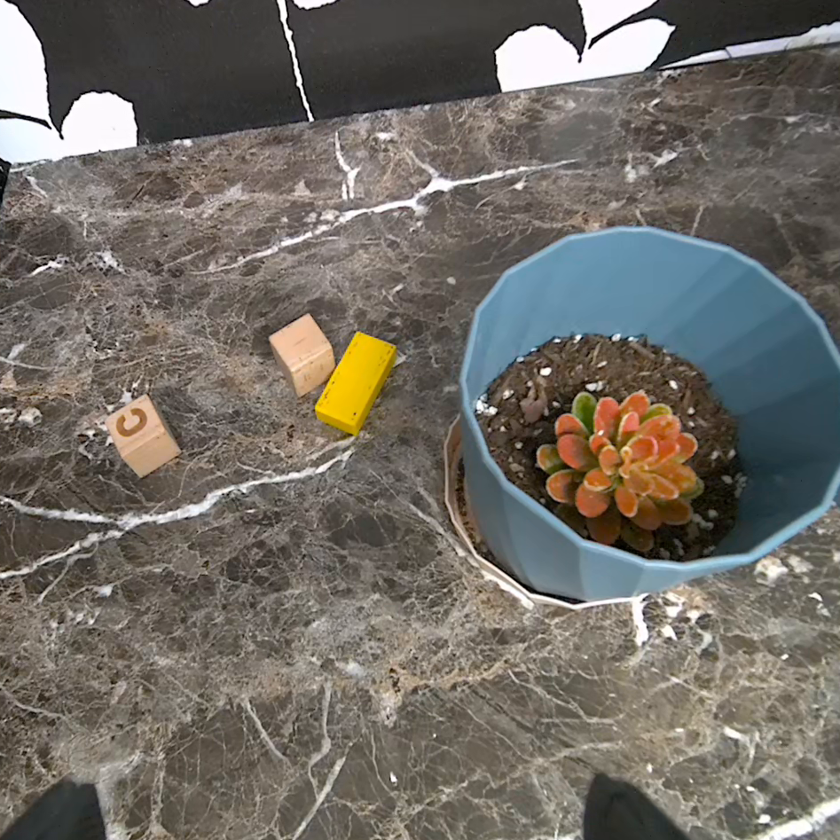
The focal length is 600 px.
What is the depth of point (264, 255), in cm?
43.6
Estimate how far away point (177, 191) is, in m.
0.474
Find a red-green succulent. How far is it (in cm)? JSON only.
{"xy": [624, 478], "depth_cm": 24.0}
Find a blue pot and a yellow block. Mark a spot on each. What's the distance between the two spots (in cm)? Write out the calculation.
Blue pot: pixel (678, 290), depth ~ 26.2 cm
Yellow block: pixel (365, 367), depth ~ 36.9 cm
Difference in the image plane ~ 13.4 cm
Depth difference = 36.9 - 26.2 = 10.7 cm
Distance = sqrt(difference in the image plane**2 + depth difference**2) = sqrt(13.4**2 + 10.7**2) = 17.1 cm
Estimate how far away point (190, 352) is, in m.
0.409
